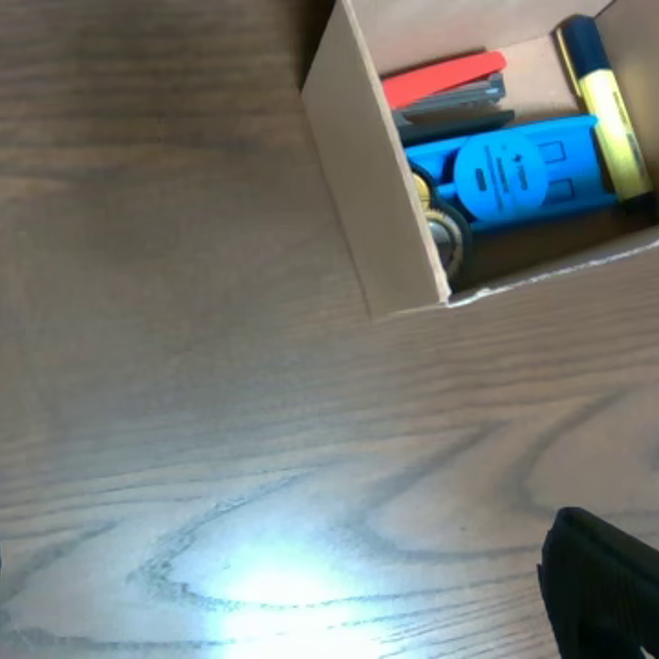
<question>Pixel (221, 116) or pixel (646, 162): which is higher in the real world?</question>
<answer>It's pixel (646, 162).</answer>
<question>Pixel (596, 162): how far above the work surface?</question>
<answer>Its height is 0.6in.</answer>
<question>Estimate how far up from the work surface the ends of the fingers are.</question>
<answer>The tips are 9.0in up.</answer>
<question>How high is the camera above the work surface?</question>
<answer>The camera is at 12.7in.</answer>
